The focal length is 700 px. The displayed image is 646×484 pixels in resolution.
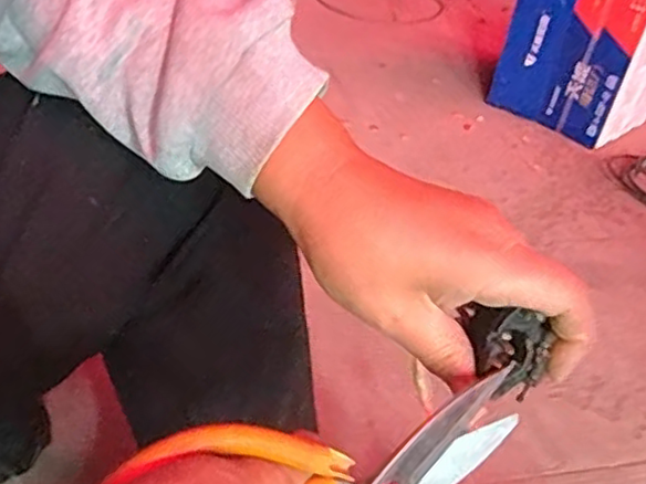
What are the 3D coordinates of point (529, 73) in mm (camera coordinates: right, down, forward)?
(394, -321, 1397)

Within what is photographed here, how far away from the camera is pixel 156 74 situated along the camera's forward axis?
0.998ft

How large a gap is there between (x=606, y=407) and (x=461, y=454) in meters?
0.643

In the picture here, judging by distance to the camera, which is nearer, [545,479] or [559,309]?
[559,309]

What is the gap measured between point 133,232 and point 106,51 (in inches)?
4.01

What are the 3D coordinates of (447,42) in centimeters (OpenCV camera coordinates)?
(29.5, -47.5, 174.2)

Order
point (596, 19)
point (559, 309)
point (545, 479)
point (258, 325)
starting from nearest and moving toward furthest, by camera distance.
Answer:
point (559, 309) → point (258, 325) → point (545, 479) → point (596, 19)

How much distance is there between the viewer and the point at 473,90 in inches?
59.86

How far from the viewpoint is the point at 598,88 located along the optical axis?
4.263 ft

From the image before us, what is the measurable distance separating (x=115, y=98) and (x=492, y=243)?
7.03 inches

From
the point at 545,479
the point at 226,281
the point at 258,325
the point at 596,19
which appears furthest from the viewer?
the point at 596,19

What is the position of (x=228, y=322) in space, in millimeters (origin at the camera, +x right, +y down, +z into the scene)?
(-58, 49, 420)

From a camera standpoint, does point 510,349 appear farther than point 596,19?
No

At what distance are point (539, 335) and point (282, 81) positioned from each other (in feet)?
0.505

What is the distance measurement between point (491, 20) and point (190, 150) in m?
1.737

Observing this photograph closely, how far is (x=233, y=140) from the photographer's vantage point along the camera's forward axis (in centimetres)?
30.3

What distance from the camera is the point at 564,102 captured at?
1361mm

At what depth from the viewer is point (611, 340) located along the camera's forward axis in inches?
37.60

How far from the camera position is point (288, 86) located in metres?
0.308

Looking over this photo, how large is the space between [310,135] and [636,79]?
1.184 m

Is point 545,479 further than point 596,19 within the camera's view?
No

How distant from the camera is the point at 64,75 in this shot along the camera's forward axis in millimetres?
309

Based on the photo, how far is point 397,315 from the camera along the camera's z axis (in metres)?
0.294
